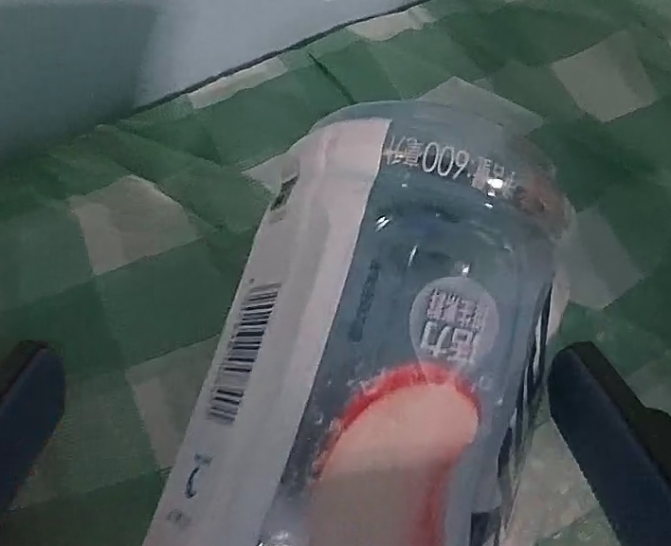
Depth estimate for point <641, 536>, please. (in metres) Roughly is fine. Around 0.07 m
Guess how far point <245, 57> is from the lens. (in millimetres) Around 196 mm
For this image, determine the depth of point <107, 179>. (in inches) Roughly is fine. Around 7 in
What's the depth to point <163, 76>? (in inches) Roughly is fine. Around 7 in
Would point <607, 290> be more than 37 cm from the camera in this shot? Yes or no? No
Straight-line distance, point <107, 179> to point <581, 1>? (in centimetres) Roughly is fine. Around 19 cm
